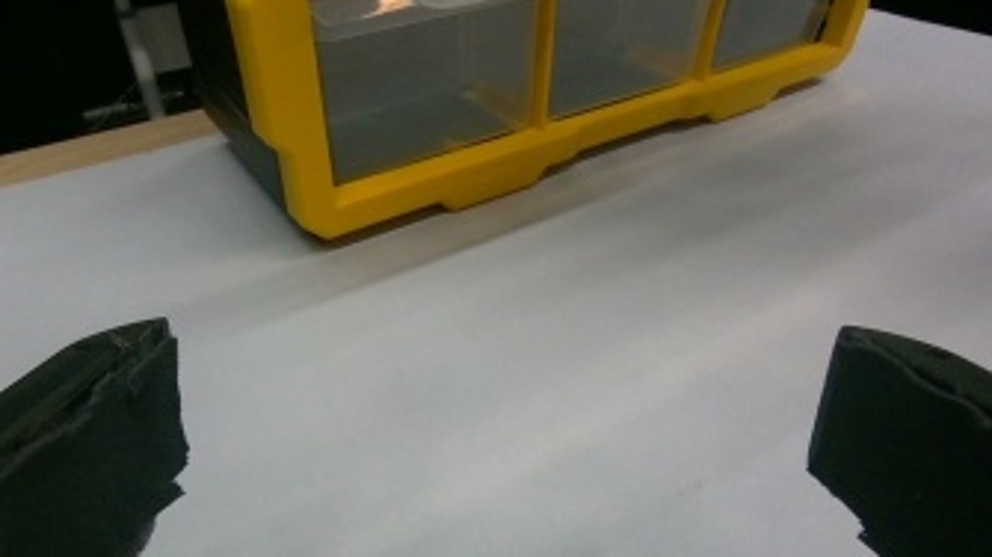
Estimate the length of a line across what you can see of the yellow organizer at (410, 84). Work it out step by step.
Real span ≈ 33.4 cm
Edges: (205, 102), (765, 102)
Span in pixels = 765 - 205 = 560 px
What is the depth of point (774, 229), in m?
0.302
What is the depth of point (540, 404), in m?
0.223
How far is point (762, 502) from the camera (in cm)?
19.2
